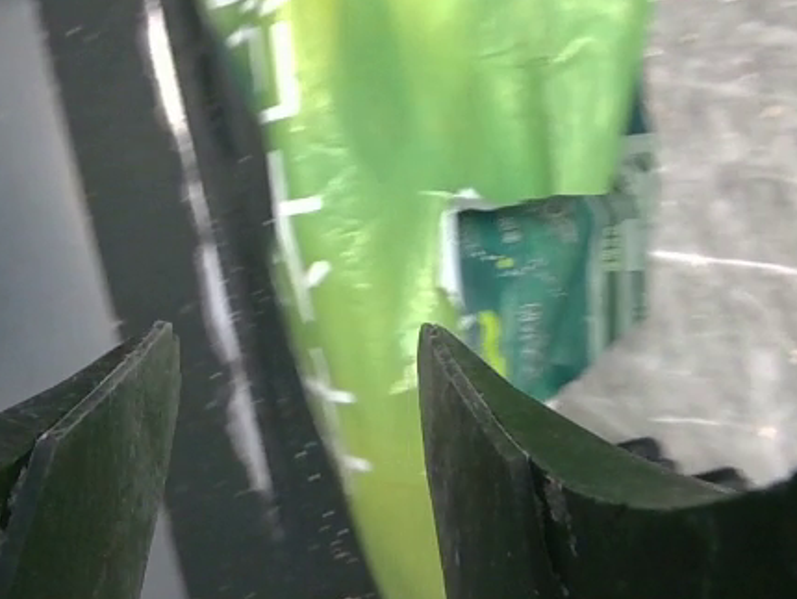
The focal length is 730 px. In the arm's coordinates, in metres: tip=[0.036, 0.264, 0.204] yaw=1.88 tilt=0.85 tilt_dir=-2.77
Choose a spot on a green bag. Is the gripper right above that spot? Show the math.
Green bag: pixel (427, 8)
Going straight down, the gripper lands at: (309, 320)
Offset right in the picture ≈ 0.030 m
Offset up in the picture ≈ 0.081 m
Picture right, in the arm's axes = (cos(yaw), sin(yaw)) = (cos(1.88), sin(1.88)) = (-0.304, 0.953)
Picture up, in the arm's axes = (-sin(yaw), cos(yaw)) = (-0.953, -0.304)
Move = offset right × picture right + offset up × picture up = 0.030 × (-0.304, 0.953) + 0.081 × (-0.953, -0.304) = (-0.086, 0.004) m
New position = tip + move = (0.036, 0.264) + (-0.086, 0.004) = (-0.050, 0.268) m
Length of the move = √((-0.086)² + 0.004²) = 0.086 m
Lined up (within 0.02 m)? 0.086 ≥ 0.02, so no
